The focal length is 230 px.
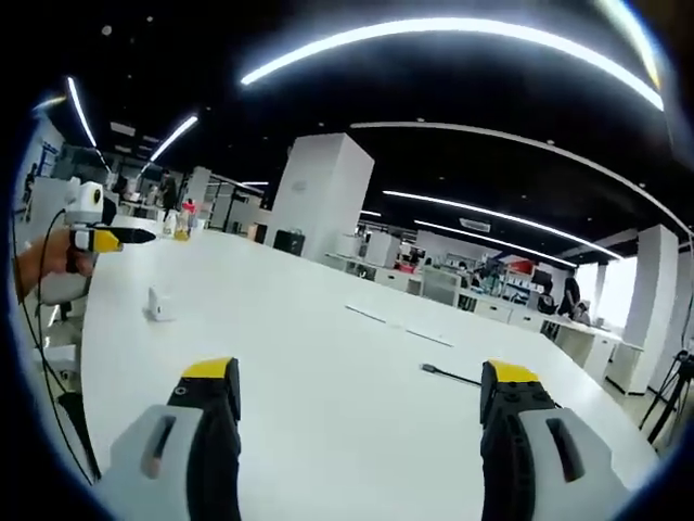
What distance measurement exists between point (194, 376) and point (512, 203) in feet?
16.479

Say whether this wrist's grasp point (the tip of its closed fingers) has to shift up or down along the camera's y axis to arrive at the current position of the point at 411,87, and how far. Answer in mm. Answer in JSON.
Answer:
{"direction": "up", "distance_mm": 2054}

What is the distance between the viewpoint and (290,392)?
201mm

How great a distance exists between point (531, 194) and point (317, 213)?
3763 mm

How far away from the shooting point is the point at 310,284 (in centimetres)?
75.7

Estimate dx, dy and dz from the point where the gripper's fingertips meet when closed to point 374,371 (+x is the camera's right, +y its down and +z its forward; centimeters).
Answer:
(1.0, 9.3, 16.5)

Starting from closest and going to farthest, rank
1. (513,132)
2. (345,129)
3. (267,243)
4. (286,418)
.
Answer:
(286,418)
(513,132)
(345,129)
(267,243)

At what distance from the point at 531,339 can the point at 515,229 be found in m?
5.036

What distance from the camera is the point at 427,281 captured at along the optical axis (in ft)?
7.264

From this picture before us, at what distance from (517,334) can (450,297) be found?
1.308 meters

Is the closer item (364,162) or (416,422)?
(416,422)

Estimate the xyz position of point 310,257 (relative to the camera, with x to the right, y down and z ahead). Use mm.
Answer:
(-691, -95, 3182)

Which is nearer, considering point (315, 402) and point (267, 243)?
point (315, 402)

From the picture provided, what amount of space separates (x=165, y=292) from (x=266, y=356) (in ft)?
0.818

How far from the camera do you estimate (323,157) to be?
322.5cm

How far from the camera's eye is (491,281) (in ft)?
16.631

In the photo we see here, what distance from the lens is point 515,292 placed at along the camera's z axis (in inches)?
189.33

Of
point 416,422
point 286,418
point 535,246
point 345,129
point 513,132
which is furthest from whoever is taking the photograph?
point 535,246

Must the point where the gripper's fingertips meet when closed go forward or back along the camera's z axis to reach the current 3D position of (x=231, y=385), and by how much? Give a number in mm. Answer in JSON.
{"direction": "back", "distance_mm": 43}

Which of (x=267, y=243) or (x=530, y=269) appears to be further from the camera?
(x=530, y=269)

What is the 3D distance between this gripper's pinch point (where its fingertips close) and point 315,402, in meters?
0.122

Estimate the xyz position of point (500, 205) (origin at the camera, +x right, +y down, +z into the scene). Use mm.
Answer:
(2992, -1250, 4087)

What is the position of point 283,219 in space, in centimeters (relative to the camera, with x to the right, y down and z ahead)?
(-120.5, -70.8, 344.0)

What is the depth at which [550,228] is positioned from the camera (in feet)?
12.390

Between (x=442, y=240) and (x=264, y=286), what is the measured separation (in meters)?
5.257

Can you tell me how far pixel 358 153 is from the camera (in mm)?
3508

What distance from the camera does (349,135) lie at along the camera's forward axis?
3.345 m
